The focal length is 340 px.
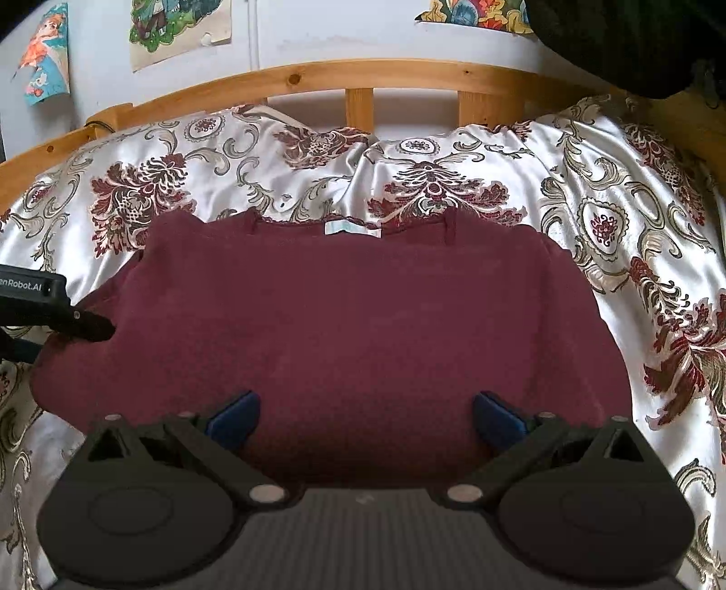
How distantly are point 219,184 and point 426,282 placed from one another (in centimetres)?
33.2

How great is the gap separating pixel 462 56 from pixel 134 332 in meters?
0.630

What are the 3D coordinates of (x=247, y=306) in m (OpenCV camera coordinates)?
(-0.081, -0.008, 0.217)

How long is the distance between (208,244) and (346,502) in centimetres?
26.7

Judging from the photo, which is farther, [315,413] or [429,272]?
[429,272]

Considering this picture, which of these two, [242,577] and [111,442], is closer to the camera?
[242,577]

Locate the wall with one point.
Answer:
(181, 66)

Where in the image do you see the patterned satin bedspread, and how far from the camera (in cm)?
(612,218), 27.0 cm

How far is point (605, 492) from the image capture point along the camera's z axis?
48 mm

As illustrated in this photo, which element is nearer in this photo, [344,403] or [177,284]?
[344,403]

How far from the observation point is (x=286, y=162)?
44.7 centimetres

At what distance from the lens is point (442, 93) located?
18.37 inches

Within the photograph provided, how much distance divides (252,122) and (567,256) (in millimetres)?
479

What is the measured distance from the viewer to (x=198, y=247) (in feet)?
0.855

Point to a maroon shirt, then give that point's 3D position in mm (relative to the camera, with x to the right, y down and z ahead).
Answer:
[354,327], at (-8, 5, 199)

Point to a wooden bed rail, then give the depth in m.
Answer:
[363, 76], 0.443 m

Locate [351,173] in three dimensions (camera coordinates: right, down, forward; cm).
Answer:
(-2.1, -17.9, 39.1)

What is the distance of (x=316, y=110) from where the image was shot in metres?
0.493

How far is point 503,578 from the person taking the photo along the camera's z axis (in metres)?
0.035

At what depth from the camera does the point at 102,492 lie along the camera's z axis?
45 millimetres

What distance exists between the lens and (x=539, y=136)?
0.370 metres
